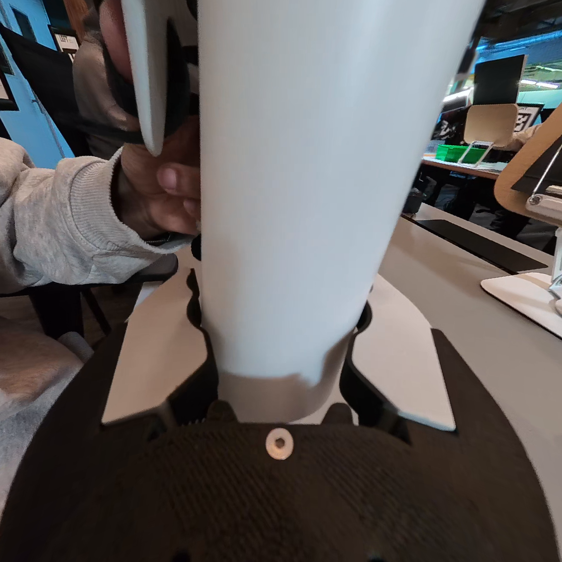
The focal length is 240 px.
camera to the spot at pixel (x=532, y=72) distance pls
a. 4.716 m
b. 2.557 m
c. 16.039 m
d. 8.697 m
a. 4.716 m
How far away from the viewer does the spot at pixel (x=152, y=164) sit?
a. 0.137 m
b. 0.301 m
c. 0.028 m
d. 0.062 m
a. 0.137 m
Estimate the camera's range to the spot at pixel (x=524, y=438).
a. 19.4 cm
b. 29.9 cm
a. 19.4 cm
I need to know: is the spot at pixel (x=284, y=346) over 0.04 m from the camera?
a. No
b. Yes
b. Yes
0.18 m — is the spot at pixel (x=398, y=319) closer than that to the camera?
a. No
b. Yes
b. Yes
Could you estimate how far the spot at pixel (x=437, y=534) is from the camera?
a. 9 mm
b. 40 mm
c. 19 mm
b. 40 mm
